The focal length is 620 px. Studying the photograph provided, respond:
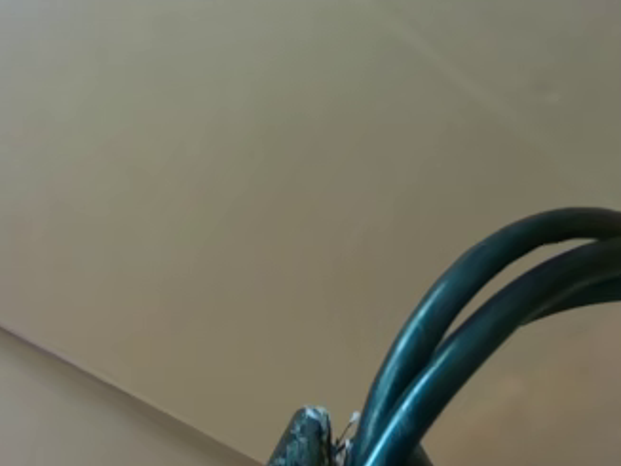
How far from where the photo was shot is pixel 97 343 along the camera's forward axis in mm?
855

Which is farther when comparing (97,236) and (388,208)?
(97,236)

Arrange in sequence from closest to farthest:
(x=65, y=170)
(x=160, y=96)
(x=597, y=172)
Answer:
1. (x=597, y=172)
2. (x=160, y=96)
3. (x=65, y=170)

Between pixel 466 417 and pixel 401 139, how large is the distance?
16.02 inches

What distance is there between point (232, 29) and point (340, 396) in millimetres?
500

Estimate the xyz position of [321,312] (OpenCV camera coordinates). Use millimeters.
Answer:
(15, 95, 740)

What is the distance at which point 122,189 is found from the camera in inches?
26.86

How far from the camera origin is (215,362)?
0.832m

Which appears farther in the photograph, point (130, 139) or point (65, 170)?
point (65, 170)

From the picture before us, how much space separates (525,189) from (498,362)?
25.1cm

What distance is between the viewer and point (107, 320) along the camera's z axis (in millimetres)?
820

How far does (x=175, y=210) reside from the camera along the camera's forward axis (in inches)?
26.97

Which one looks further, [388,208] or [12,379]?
[12,379]

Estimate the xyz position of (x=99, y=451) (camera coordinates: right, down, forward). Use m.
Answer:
(-0.301, 0.314, 0.924)

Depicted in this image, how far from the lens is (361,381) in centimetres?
80.2

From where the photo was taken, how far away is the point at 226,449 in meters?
0.959

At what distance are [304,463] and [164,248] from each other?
2.202ft

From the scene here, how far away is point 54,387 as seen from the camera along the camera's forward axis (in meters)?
0.935

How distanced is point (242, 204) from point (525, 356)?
1.237 feet

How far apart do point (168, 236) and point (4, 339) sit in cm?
37.6

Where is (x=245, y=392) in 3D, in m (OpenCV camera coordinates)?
(-0.086, 0.218, 0.862)

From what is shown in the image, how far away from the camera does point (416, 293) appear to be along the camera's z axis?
692 millimetres

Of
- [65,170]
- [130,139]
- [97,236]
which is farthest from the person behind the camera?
[97,236]
